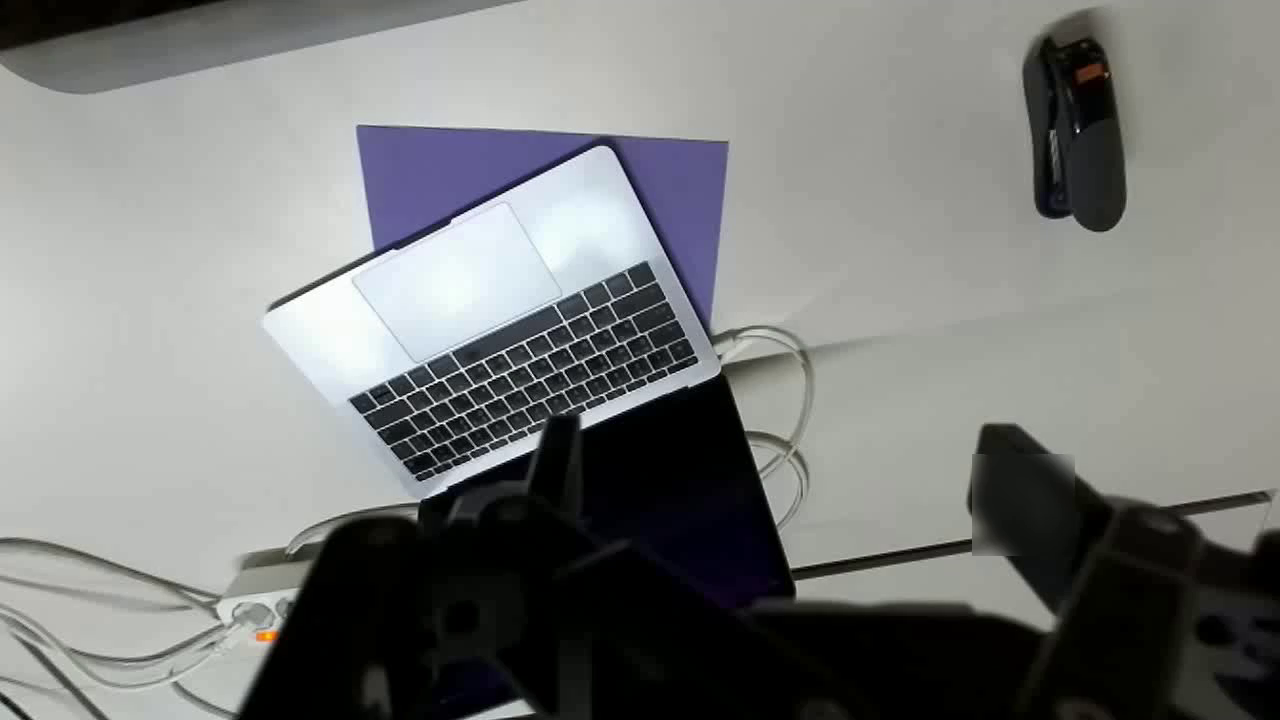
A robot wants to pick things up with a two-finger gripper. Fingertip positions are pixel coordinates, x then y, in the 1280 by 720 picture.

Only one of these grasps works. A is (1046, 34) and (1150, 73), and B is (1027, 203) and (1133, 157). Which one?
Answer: B

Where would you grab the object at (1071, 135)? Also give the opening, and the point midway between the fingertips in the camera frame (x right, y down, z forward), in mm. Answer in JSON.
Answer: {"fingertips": [[1020, 156], [1131, 117]], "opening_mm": 76, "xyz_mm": [300, -158, 512]}

